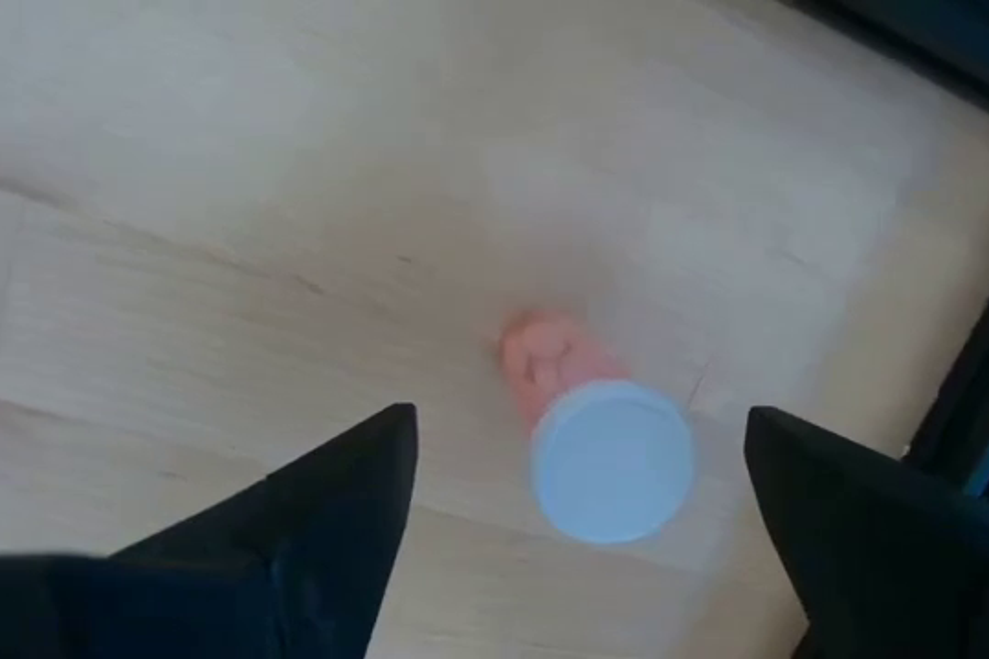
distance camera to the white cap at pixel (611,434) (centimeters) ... 9.2
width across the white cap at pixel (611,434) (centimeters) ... 2.5
